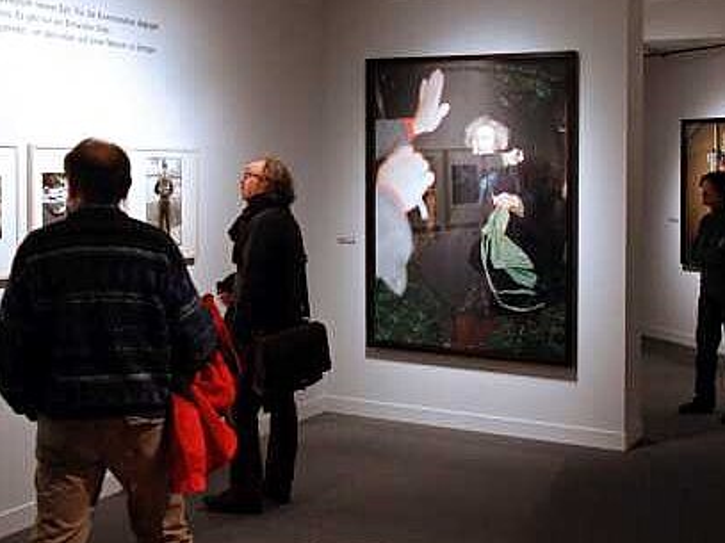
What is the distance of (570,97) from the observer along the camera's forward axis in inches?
344

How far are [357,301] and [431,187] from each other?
3.56 feet

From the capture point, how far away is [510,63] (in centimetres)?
893

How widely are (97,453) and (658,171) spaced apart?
1193 centimetres

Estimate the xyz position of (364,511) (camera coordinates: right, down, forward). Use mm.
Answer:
(8, 1329, 6882)

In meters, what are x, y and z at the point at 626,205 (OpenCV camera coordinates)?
(1.77, -0.44, 8.68)

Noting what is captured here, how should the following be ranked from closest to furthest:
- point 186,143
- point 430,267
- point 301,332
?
point 301,332
point 186,143
point 430,267

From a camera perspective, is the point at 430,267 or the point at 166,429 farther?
the point at 430,267

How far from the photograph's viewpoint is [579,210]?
28.9 ft

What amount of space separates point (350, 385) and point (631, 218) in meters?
2.52

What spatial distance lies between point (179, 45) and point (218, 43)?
19.3 inches

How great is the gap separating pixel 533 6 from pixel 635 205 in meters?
1.54

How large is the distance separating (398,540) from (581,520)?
112 cm

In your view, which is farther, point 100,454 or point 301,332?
point 301,332

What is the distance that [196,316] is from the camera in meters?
3.86

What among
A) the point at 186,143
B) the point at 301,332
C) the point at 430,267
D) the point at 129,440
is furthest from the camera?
the point at 430,267

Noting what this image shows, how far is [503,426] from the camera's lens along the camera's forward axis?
9.15 metres

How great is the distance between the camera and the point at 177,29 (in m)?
7.68

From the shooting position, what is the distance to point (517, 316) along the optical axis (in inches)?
356

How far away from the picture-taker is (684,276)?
1433cm

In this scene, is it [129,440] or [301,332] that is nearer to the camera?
[129,440]

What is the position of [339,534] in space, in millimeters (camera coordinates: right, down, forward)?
(-121, 1357, 6399)

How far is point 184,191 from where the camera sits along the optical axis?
7757 mm
